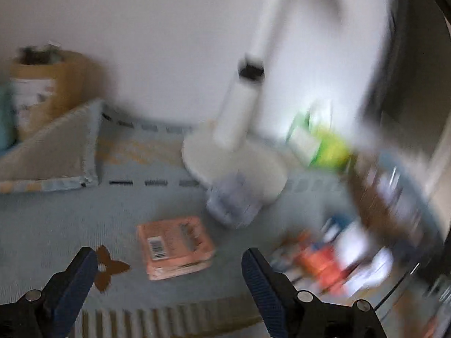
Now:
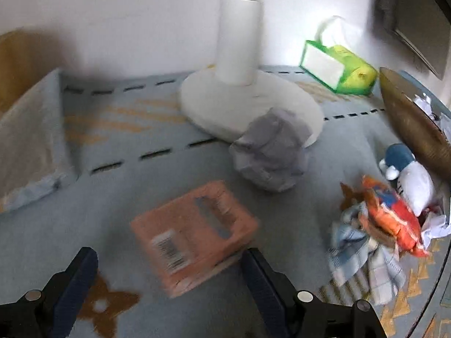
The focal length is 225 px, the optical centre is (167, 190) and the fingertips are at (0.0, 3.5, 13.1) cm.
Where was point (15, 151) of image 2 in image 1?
[59, 150]
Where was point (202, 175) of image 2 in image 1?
[185, 206]
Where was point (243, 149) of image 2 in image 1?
[213, 195]
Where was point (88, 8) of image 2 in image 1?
[137, 55]
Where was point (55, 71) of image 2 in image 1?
[101, 100]
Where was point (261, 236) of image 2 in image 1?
[216, 256]
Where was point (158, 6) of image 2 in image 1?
[187, 69]
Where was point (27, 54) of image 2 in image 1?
[82, 78]
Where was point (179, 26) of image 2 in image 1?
[197, 89]
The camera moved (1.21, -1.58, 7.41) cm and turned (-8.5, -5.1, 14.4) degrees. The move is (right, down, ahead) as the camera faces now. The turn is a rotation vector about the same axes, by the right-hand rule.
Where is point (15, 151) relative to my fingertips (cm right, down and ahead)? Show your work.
Match in image 1: (59, 150)
Lens distortion: too large to triangulate
Depth ≈ 14.3 cm
Right of the camera ≈ -11.7 cm
Down from the camera ≈ -3.0 cm
From the fingertips = (right, down, depth) − fingertips = (-11.7, -3.0, 14.3) − (0.0, 3.5, 13.1) = (-11.7, -6.5, 1.2) cm
Between the fingers? no
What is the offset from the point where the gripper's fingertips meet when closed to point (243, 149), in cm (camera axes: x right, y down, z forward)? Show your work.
Match in image 1: (213, 195)
Lens distortion: too large to triangulate
Depth ≈ 14.0 cm
Right of the camera ≈ 4.9 cm
Down from the camera ≈ -2.6 cm
From the fingertips = (right, down, depth) − fingertips = (4.9, -2.6, 14.0) − (0.0, 3.5, 13.1) = (4.9, -6.1, 0.9) cm
Between the fingers? no
